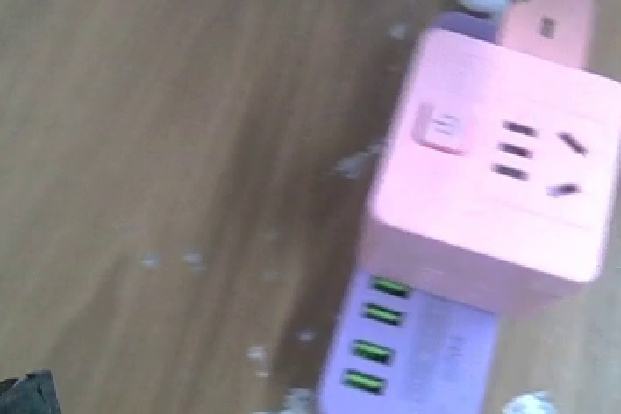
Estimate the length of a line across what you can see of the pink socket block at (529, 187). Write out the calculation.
Actual size: about 5.9 cm
Opposite edges: (386, 145), (611, 211)
Apparent size = sqrt((611 - 386)^2 + (211 - 145)^2) = 234 px
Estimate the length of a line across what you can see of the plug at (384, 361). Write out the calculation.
Actual size: about 5.0 cm
Opposite edges: (330, 345), (484, 392)
Apparent size = sqrt((484 - 330)^2 + (392 - 345)^2) = 161 px
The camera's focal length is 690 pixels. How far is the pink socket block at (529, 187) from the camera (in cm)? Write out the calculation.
Depth = focal length * actual size / apparent size = 690 * 5.9 / 234 = 17.4 cm
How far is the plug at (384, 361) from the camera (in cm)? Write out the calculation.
Depth = focal length * actual size / apparent size = 690 * 5.0 / 161 = 21.4 cm
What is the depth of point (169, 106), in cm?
27.3
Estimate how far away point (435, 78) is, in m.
0.183
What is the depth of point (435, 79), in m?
0.183
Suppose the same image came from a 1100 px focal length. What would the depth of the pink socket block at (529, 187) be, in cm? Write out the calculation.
Depth = focal length * actual size / apparent size = 1100 * 5.9 / 234 = 27.7 cm
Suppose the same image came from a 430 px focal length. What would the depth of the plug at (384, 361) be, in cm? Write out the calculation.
Depth = focal length * actual size / apparent size = 430 * 5.0 / 161 = 13.4 cm
